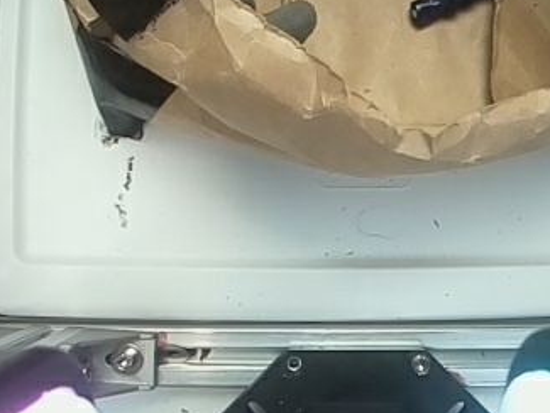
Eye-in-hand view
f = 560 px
Question: I want to know how far point (7, 36) is from the camera.
Answer: ~286 millimetres.

Question: What depth does the camera see point (16, 14) at?
Answer: ~287 millimetres.

Question: Give me the depth of point (153, 359).
Answer: ~272 millimetres.

Question: How far does the camera sit from point (9, 90)?
Answer: ~286 millimetres.

Question: distance from camera to point (124, 283)?
Answer: ~283 millimetres.

Question: Quick sanity check: point (427, 225) more than 400 millimetres out from the camera? Return a boolean.
Answer: False

Question: How much is the distance from point (153, 359) to point (7, 36)?
Answer: ~183 millimetres.

